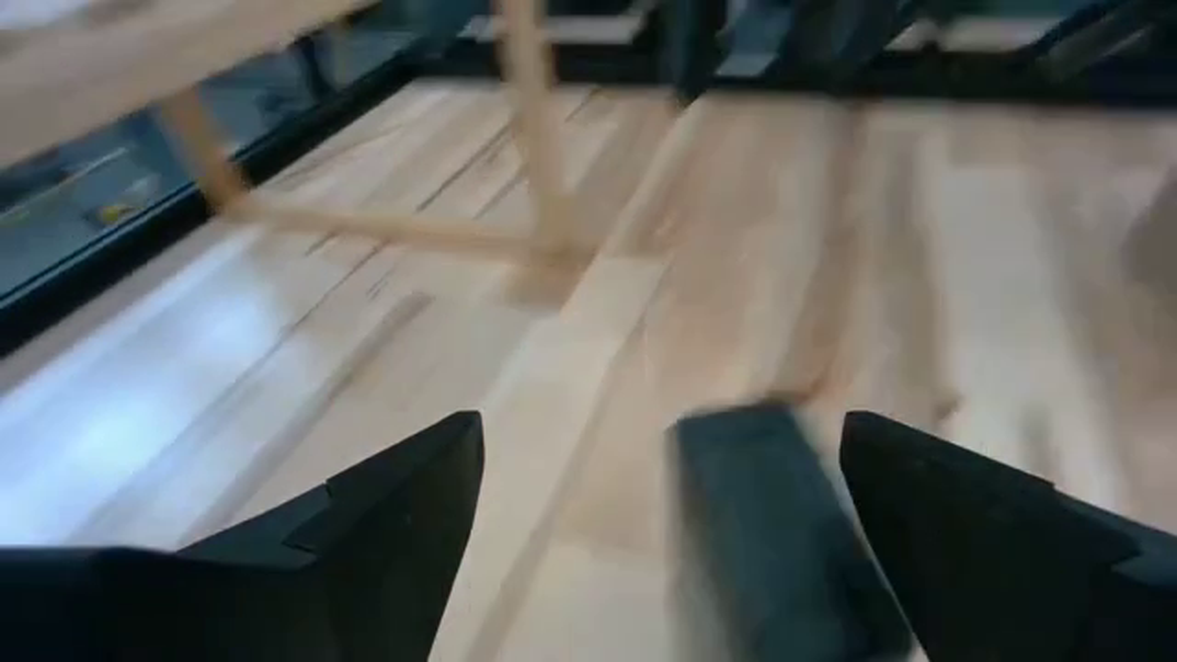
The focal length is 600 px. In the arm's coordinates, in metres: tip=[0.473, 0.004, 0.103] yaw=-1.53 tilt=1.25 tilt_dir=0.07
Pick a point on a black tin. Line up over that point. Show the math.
Black tin: at (764, 525)
Spot straight below the gripper: below the picture
Error right in the picture ≈ 0.020 m
Error up in the picture ≈ -0.011 m, after correcting for the viewing angle (in raw pixels, the point is above the landing spot)
Picture right, in the arm's axes = (cos(yaw), sin(yaw)) = (cos(-1.53), sin(-1.53)) = (0.041, -0.999)
Picture up, in the arm's axes = (-sin(yaw), cos(yaw)) = (0.999, 0.041)
Move = error right · picture right + error up · picture up = 0.020 · (0.041, -0.999) + (-0.011) · (0.999, 0.041) = (-0.010, -0.020) m
Target = tip + move = (0.473, 0.004) + (-0.010, -0.020) = (0.463, -0.016) m
Distance to move = √((-0.010)² + (-0.020)²) = 0.022 m
Lined up before the move (within 0.02 m)? 0.022 ≥ 0.02, so no
